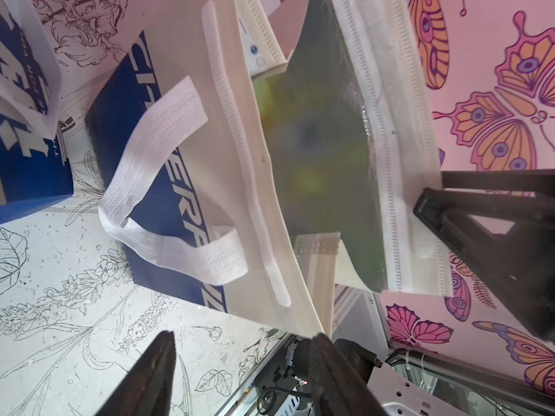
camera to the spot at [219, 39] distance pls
Around 126 millimeters.

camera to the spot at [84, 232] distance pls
Around 288 millimeters.

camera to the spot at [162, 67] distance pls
Around 162 millimeters.

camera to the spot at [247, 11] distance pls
Around 128 millimeters.

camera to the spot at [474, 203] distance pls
Around 169 millimeters.

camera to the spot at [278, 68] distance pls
Around 141 millimeters.

